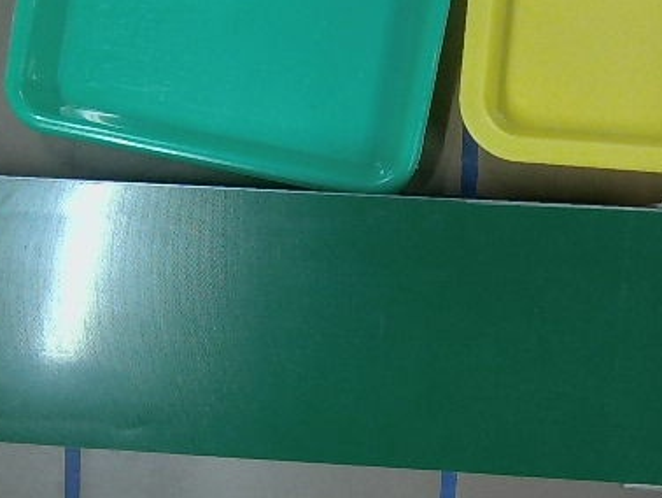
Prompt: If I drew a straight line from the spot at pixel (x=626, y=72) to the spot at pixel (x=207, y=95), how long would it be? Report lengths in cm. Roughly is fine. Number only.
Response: 25

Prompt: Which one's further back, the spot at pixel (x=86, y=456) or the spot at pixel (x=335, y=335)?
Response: spot at pixel (x=86, y=456)

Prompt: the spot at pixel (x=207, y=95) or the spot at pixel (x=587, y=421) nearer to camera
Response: spot at pixel (x=587, y=421)

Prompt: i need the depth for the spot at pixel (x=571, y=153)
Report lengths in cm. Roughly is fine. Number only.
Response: 47

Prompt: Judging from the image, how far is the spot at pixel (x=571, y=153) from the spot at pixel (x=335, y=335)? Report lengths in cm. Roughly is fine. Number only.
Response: 17

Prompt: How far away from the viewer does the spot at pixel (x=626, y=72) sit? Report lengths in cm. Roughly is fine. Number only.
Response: 49

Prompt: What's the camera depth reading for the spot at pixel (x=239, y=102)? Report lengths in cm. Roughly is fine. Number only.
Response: 51

